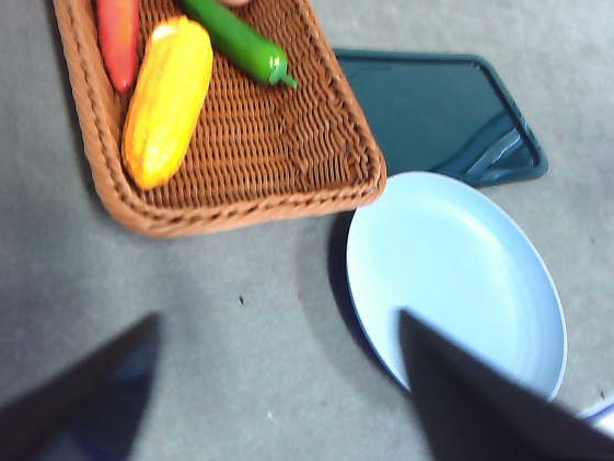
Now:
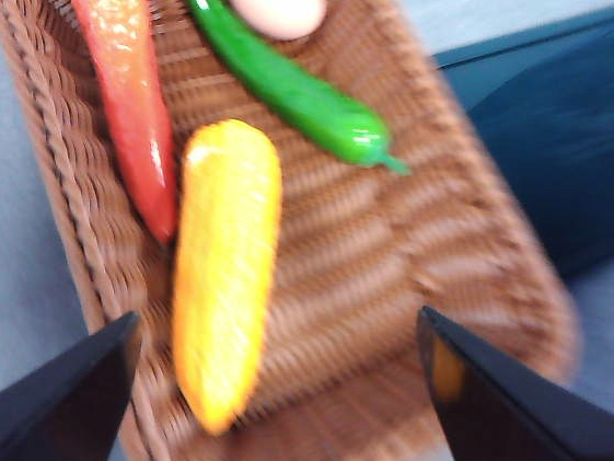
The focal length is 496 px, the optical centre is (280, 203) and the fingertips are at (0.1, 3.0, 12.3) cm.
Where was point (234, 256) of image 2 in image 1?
[177, 84]
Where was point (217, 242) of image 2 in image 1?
[167, 75]
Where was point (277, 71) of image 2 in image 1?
[219, 13]
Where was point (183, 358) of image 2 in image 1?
[133, 135]
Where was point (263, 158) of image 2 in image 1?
[205, 43]
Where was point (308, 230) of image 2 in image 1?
[226, 117]
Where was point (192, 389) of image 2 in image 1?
[136, 154]
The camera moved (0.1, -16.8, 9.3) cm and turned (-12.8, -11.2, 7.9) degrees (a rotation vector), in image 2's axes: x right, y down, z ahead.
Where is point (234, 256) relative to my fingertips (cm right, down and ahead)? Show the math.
In image 1: (177, 84)
Lens distortion: small
Corrected for the turn = (177, 84) rotated by (12.8, 11.2, -7.9) degrees = (247, -27)
Disparity in y = -27 - 256 = -283 px
Pixels from centre = -27 - 203 = -230 px
Depth = (focal length * move down - pixels from centre * move ahead) / disparity = (496 * (-16.8) - (-230) * 9.3) / (-283) = (-8332.8 - (-2139)) / (-283) = -6193.8 / (-283) = 21.9 cm
Right of the camera = (x - centre x) * depth / focal length = (234 - 280) * 21.9 / 496 = -2.0 cm
Down from the camera = (y - centre y) * depth / focal length = (256 - 203) * 21.9 / 496 = 2.3 cm
From the fingertips = (right, down, depth) - fingertips = (-2.0, 2.3, 21.9) - (0.1, 3.0, 12.3) = (-2.1, -0.7, 9.6) cm
Between the fingers? no
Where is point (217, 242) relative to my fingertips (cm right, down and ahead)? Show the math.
In image 1: (167, 75)
Lens distortion: small
Corrected for the turn = (167, 75) rotated by (12.8, 11.2, -7.9) degrees = (236, -35)
Disparity in y = -35 - 242 = -277 px
Pixels from centre = -35 - 203 = -238 px
Depth = (focal length * move down - pixels from centre * move ahead) / disparity = (496 * (-16.8) - (-238) * 9.3) / (-277) = (-8332.8 - (-2213.4)) / (-277) = -6119.4 / (-277) = 22.1 cm
Right of the camera = (x - centre x) * depth / focal length = (217 - 280) * 22.1 / 496 = -2.8 cm
Down from the camera = (y - centre y) * depth / focal length = (242 - 203) * 22.1 / 496 = 1.7 cm
From the fingertips = (right, down, depth) - fingertips = (-2.8, 1.7, 22.1) - (0.1, 3.0, 12.3) = (-2.9, -1.3, 9.8) cm
Between the fingers? no
